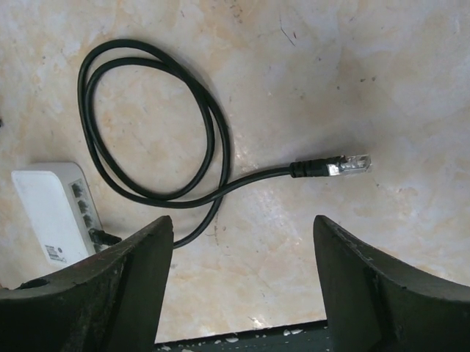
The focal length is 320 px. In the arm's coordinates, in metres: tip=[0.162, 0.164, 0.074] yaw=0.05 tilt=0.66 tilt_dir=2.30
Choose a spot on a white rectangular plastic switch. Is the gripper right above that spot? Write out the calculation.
White rectangular plastic switch: at (49, 183)
Where the gripper would land: (288, 178)
Error right in the image: about -0.202 m
Error up in the image: about -0.029 m
Image right, in the arm's axes = (cos(yaw), sin(yaw)) = (cos(0.05), sin(0.05)) = (0.999, 0.050)
Image up, in the arm's axes = (-sin(yaw), cos(yaw)) = (-0.050, 0.999)
Move = error right * image right + error up * image up = -0.202 * (0.999, 0.050) + (-0.029) * (-0.050, 0.999) = (-0.200, -0.039) m
Target = tip + move = (0.162, 0.164) + (-0.200, -0.039) = (-0.038, 0.125) m
Distance to move = sqrt((-0.200)^2 + (-0.039)^2) = 0.204 m
Lined up (within 0.02 m)? 0.204 >= 0.02, so no
